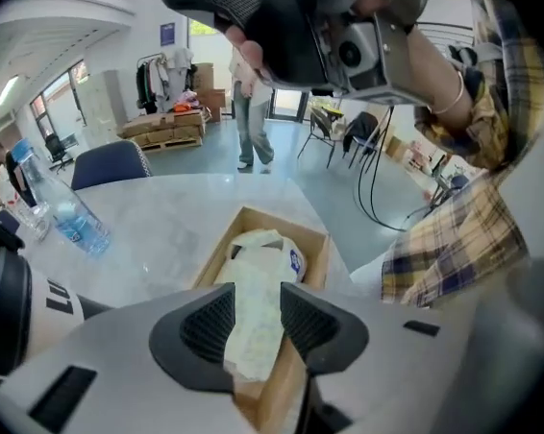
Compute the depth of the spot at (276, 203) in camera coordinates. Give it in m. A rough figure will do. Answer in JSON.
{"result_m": 0.31}

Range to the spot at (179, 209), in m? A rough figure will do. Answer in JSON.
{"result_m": 0.26}

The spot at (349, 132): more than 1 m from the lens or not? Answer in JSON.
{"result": true}

